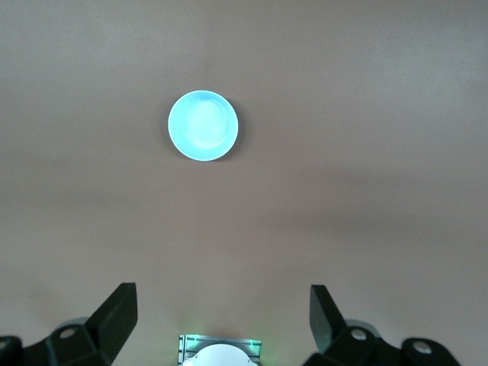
Work out how much the end effector should move sideways and vertically to point at the light blue bowl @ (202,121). Measure in centimeters. Answer in JSON. Positive means right and down.
=> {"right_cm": -6.6, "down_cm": -13.0}
Tell me how much farther the gripper must advance to line up with the light blue bowl. Measure in centimeters. Answer in JSON.
=> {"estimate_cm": 39.8}
